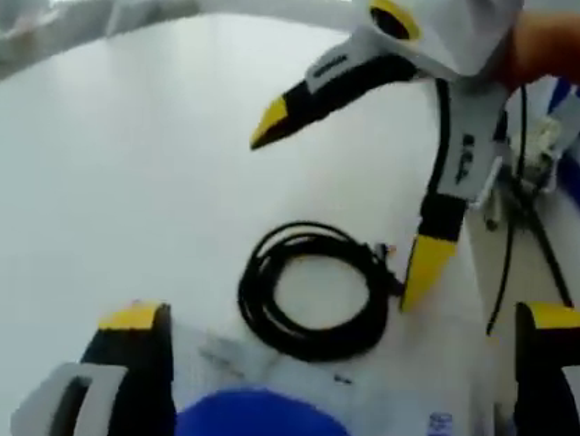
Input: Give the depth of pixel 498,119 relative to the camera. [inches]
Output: 4.5 inches
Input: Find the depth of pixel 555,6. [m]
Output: 0.968 metres
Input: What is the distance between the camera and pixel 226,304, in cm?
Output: 19.7 centimetres
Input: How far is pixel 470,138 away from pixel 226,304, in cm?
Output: 18.2 centimetres
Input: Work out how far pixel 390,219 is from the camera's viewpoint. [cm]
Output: 28.0 centimetres
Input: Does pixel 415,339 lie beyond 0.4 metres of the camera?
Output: no
